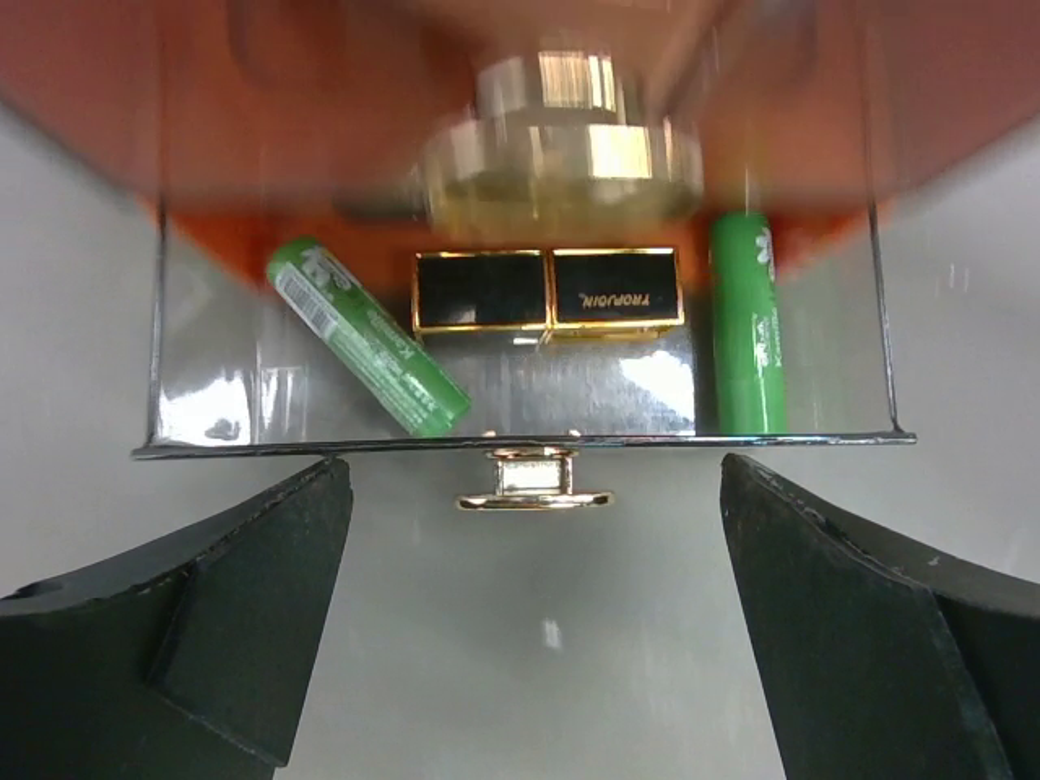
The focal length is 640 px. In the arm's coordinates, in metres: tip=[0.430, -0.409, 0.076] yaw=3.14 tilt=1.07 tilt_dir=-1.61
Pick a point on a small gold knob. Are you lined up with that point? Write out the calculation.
Small gold knob: at (533, 485)
Going straight down, the gripper lands at: (527, 478)
Offset right in the picture ≈ 0.001 m
Offset up in the picture ≈ -0.002 m
Picture right, in the arm's axes = (cos(yaw), sin(yaw)) = (cos(3.14), sin(3.14)) = (-1.000, 0.002)
Picture up, in the arm's axes = (-sin(yaw), cos(yaw)) = (-0.002, -1.000)
Move = offset right * picture right + offset up * picture up = 0.001 * (-1.000, 0.002) + (-0.002) * (-0.002, -1.000) = (-0.001, 0.002) m
Goal = tip + move = (0.430, -0.409) + (-0.001, 0.002) = (0.429, -0.407) m
Length of the move = sqrt((-0.001)^2 + 0.002^2) = 0.002 m
Lined up (within 0.02 m)? 0.002 < 0.02, so yes
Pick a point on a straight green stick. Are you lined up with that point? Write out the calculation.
Straight green stick: at (748, 325)
Going straight down, the gripper lands at: (527, 478)
Offset right in the picture ≈ 0.063 m
Offset up in the picture ≈ 0.044 m
Picture right, in the arm's axes = (cos(yaw), sin(yaw)) = (cos(3.14), sin(3.14)) = (-1.000, 0.002)
Picture up, in the arm's axes = (-sin(yaw), cos(yaw)) = (-0.002, -1.000)
Move = offset right * picture right + offset up * picture up = 0.063 * (-1.000, 0.002) + 0.044 * (-0.002, -1.000) = (-0.063, -0.044) m
Goal = tip + move = (0.430, -0.409) + (-0.063, -0.044) = (0.367, -0.453) m
Length of the move = sqrt((-0.063)^2 + (-0.044)^2) = 0.077 m
Lined up (within 0.02 m)? 0.077 >= 0.02, so no
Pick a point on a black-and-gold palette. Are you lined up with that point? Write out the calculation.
Black-and-gold palette: at (548, 293)
Going straight down, the gripper lands at: (527, 478)
Offset right in the picture ≈ 0.006 m
Offset up in the picture ≈ 0.052 m
Picture right, in the arm's axes = (cos(yaw), sin(yaw)) = (cos(3.14), sin(3.14)) = (-1.000, 0.002)
Picture up, in the arm's axes = (-sin(yaw), cos(yaw)) = (-0.002, -1.000)
Move = offset right * picture right + offset up * picture up = 0.006 * (-1.000, 0.002) + 0.052 * (-0.002, -1.000) = (-0.006, -0.052) m
Goal = tip + move = (0.430, -0.409) + (-0.006, -0.052) = (0.424, -0.461) m
Length of the move = sqrt((-0.006)^2 + (-0.052)^2) = 0.052 m
Lined up (within 0.02 m)? 0.052 >= 0.02, so no
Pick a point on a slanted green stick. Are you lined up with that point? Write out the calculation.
Slanted green stick: at (366, 332)
Going straight down, the gripper lands at: (527, 478)
Offset right in the picture ≈ -0.045 m
Offset up in the picture ≈ 0.041 m
Picture right, in the arm's axes = (cos(yaw), sin(yaw)) = (cos(3.14), sin(3.14)) = (-1.000, 0.002)
Picture up, in the arm's axes = (-sin(yaw), cos(yaw)) = (-0.002, -1.000)
Move = offset right * picture right + offset up * picture up = -0.045 * (-1.000, 0.002) + 0.041 * (-0.002, -1.000) = (0.045, -0.041) m
Goal = tip + move = (0.430, -0.409) + (0.045, -0.041) = (0.475, -0.450) m
Length of the move = sqrt(0.045^2 + (-0.041)^2) = 0.061 m
Lined up (within 0.02 m)? 0.061 >= 0.02, so no
